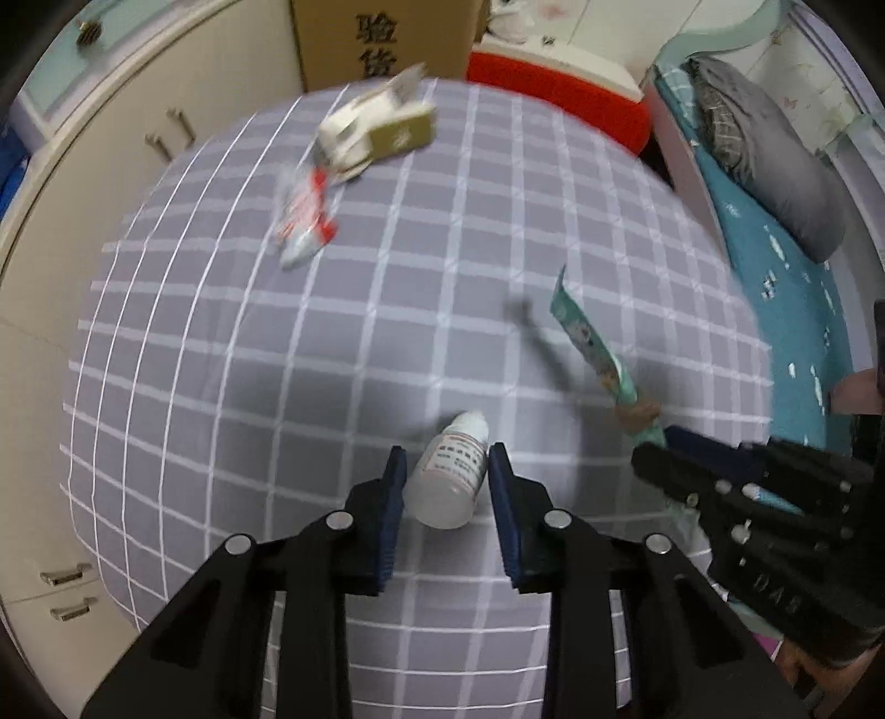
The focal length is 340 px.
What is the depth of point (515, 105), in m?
0.23
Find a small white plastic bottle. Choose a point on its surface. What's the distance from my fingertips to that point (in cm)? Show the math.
Where the fingertips would meet: at (445, 458), depth: about 13.1 cm
Small white plastic bottle: at (441, 490), depth: about 10.0 cm
Ahead = object depth - fingertip depth = 10.0 - 13.1 = -3.1 cm
Right of the fingertips: about -0.1 cm
Down from the fingertips: about 0.2 cm
Straight-line distance = sqrt(ahead^2 + right^2 + down^2) = sqrt((-3.1)^2 + (-0.1)^2 + 0.2^2) = 3.1 cm
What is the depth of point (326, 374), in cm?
16.2
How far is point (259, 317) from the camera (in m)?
0.16
